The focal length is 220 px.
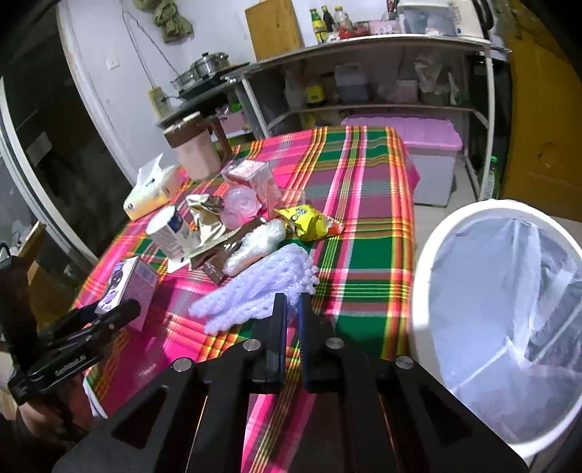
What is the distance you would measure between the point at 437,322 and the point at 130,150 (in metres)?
1.60

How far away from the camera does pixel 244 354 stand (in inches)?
2.81

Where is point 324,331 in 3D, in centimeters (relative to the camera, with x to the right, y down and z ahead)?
(1.4, 3.6, 8.6)

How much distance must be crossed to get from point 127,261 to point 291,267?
0.621ft

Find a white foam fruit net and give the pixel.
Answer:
(255, 298)

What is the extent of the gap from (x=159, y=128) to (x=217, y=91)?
0.61m

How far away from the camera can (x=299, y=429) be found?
0.352 ft

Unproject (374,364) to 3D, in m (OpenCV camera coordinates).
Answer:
(0.031, 0.043, 0.069)

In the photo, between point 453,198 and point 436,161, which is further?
point 453,198

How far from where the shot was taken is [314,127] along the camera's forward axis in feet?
3.82

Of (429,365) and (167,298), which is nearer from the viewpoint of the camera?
(429,365)

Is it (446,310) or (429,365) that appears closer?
(429,365)

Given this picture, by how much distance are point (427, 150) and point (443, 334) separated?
70.9 cm

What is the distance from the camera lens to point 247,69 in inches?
28.86

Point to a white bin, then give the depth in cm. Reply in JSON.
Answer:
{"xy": [422, 277], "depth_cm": 14.4}

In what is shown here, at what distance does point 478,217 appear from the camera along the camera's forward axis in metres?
0.17

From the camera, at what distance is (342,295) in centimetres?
16.9

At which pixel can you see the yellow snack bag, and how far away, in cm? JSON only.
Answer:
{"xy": [309, 222], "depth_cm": 19.4}

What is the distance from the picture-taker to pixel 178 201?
407 mm

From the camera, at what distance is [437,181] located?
28.46 inches
